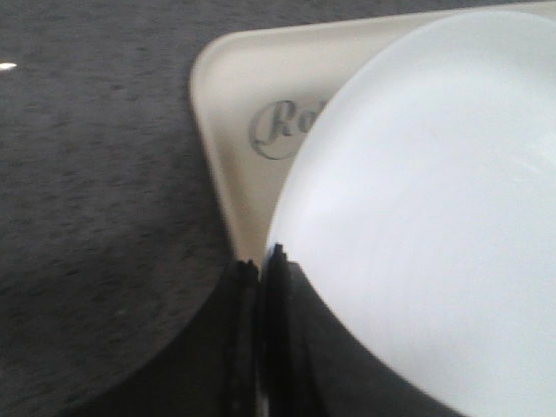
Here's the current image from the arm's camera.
Guess how far the spot at column 371, row 215 is from the lens. No need to be exact.

About 7 inches.

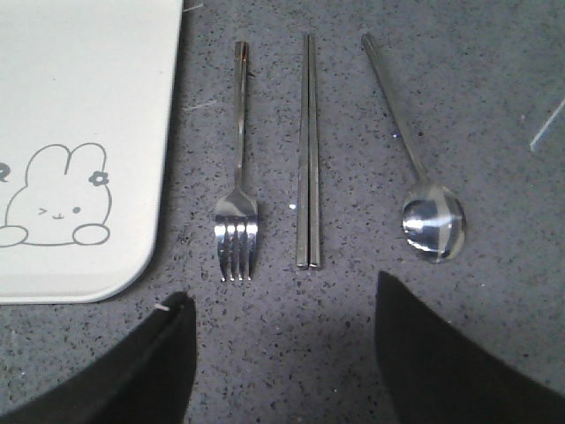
Guess how far the tray at column 80, row 132 is from the lens. No need to be exact.

About 11 inches.

